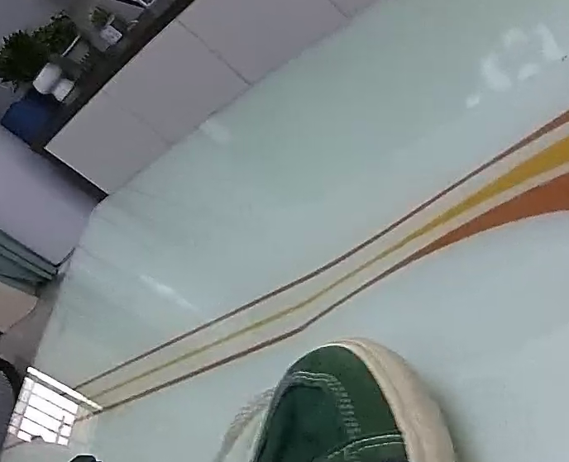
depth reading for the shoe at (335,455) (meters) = 0.243
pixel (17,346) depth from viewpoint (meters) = 2.510
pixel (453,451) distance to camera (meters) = 0.251
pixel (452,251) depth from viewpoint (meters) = 0.341
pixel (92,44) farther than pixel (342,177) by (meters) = 1.850
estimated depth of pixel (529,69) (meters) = 0.387
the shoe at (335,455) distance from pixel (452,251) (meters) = 0.148
